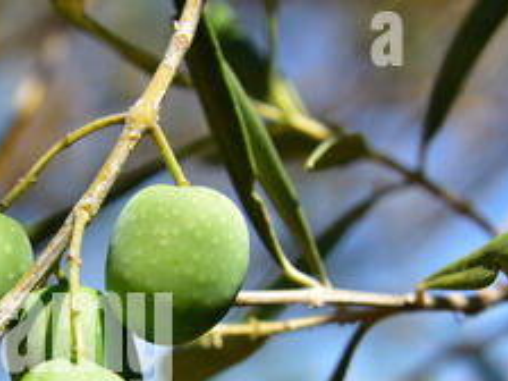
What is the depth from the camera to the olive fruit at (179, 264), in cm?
25.3
